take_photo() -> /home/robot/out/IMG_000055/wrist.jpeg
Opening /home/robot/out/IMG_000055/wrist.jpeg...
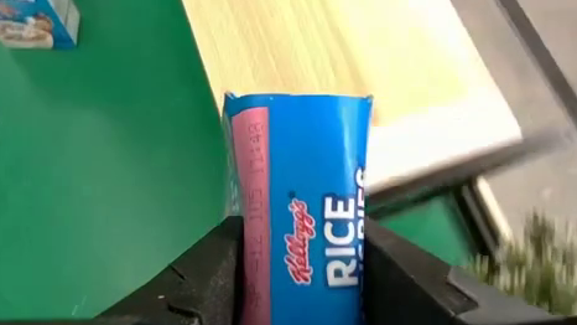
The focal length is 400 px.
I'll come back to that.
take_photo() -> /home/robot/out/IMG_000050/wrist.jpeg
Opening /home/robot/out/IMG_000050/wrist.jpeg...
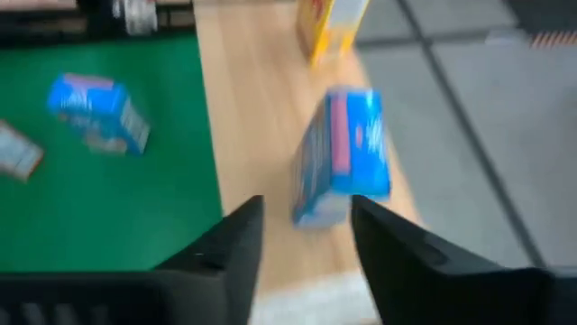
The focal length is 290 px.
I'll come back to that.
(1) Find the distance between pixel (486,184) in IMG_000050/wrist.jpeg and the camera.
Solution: Roughly 57.1 inches.
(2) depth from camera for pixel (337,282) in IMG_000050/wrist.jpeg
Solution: I'd estimate 10.7 inches.
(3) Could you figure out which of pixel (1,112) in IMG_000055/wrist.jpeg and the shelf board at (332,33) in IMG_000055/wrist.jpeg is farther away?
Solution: Pixel (1,112) in IMG_000055/wrist.jpeg is further away.
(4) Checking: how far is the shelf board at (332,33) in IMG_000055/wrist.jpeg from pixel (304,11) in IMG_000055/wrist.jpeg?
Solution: Somewhere around 1.0 inches.
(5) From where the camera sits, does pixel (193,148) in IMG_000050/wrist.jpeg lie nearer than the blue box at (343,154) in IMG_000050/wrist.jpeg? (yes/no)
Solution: no
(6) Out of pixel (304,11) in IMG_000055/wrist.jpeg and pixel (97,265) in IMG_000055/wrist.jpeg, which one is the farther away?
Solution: That would be pixel (97,265) in IMG_000055/wrist.jpeg.
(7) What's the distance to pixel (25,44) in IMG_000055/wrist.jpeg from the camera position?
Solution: Around 15.7 inches.
